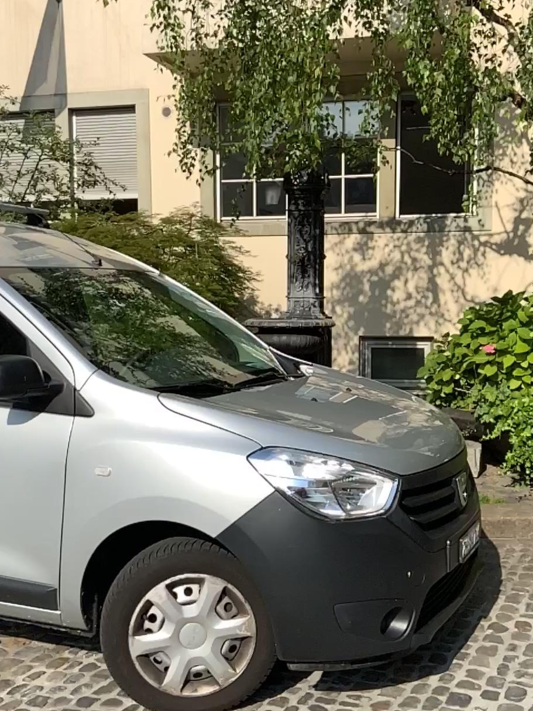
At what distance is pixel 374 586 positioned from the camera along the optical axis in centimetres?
298

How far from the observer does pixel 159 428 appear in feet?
10.5

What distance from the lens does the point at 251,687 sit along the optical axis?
3173 millimetres

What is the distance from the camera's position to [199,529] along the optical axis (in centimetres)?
306

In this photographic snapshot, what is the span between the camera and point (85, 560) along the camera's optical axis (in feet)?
10.4

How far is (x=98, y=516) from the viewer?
3183mm

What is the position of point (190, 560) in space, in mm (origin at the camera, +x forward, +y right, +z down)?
(3090, -252, 681)

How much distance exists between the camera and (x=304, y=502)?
9.56 ft

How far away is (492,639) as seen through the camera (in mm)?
3630

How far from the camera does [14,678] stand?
11.2 feet

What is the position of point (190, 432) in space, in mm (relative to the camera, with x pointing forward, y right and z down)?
(3135, -255, 261)
